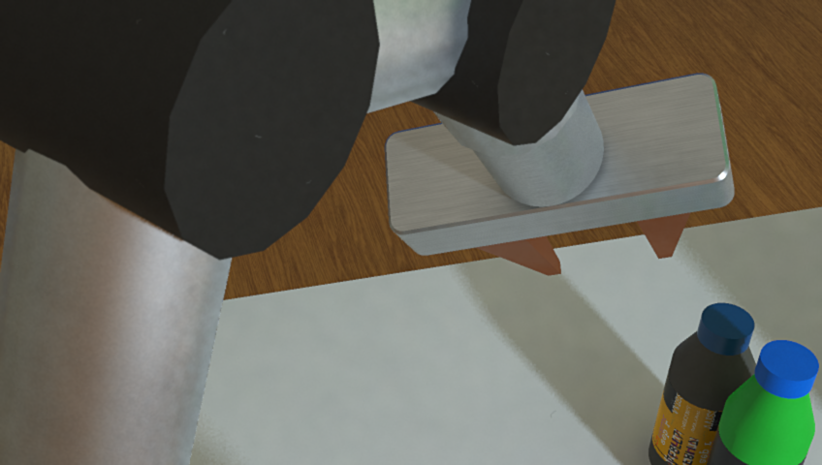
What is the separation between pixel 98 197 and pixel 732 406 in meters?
0.464

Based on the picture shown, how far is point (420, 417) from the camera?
0.776 m

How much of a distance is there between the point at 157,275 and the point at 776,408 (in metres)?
0.437

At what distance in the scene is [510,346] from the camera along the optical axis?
83.0 centimetres

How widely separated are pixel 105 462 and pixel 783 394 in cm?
42.2

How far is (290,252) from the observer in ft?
7.578

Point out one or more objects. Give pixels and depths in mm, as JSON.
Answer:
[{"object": "bottle", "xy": [702, 386], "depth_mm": 688}]

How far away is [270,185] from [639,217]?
0.895 ft

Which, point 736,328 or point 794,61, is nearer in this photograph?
point 736,328

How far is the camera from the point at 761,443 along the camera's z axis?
0.633 metres

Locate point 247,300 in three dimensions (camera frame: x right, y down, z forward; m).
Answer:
(-0.116, 0.049, 0.854)

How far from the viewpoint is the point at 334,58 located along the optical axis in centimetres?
27.2

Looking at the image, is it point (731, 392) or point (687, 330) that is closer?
point (731, 392)

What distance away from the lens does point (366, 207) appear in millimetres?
2428

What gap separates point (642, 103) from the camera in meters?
0.497

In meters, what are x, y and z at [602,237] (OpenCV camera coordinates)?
(0.380, 0.011, 2.386)

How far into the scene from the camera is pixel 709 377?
0.686m

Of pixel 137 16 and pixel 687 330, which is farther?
pixel 687 330
